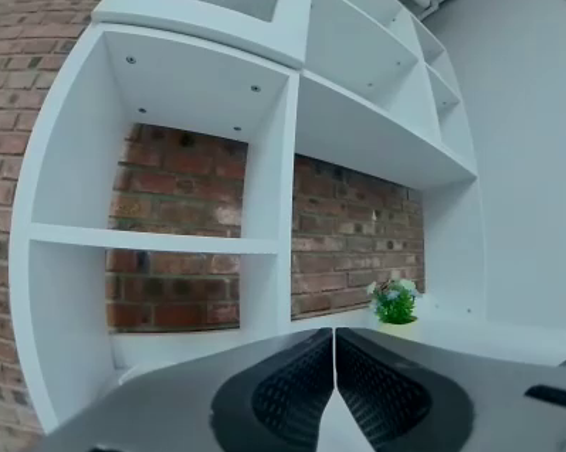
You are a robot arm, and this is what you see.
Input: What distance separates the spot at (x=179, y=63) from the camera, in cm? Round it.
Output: 24
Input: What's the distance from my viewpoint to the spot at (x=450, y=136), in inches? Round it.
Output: 24
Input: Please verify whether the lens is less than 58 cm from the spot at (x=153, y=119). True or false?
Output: True
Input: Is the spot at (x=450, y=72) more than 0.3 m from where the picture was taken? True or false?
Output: True
